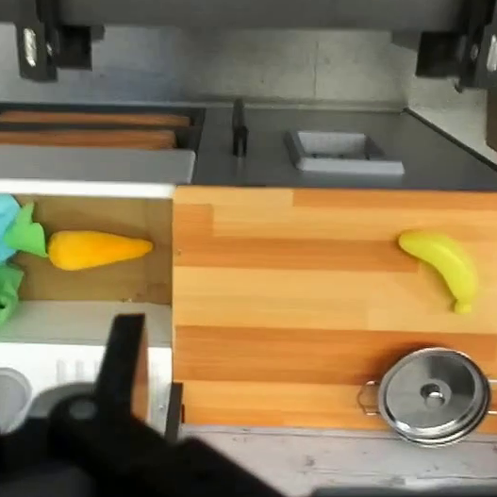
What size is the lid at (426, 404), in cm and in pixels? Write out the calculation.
Physical size ≈ 10.0 cm
Endpoints: (397, 433), (471, 360)
Size in the image = √((471 − 397)² + (433 − 360)²) = 104 px
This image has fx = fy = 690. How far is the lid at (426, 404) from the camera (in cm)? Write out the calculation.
Depth = focal length × physical size / size in the image = 690 × 10.0 / 104 = 66.3 cm
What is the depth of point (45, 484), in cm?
10.3
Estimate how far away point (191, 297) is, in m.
0.666
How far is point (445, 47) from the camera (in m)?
0.452
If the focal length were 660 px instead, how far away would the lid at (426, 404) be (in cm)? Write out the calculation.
Depth = focal length × physical size / size in the image = 660 × 10.0 / 104 = 63.5 cm
